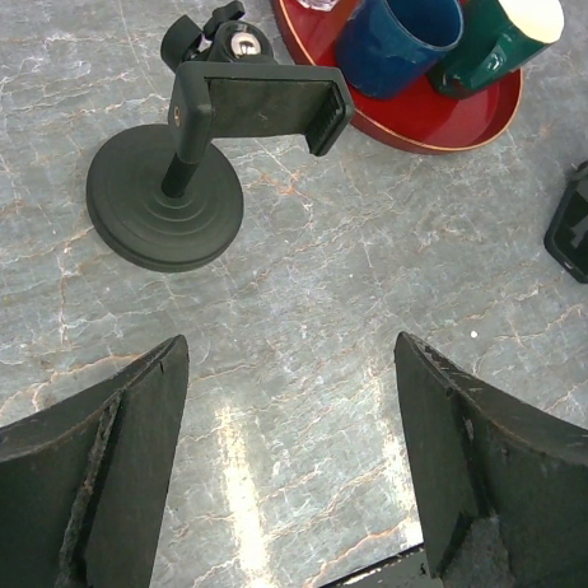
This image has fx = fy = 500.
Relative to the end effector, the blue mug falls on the right.
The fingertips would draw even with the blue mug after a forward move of 33.0 cm.
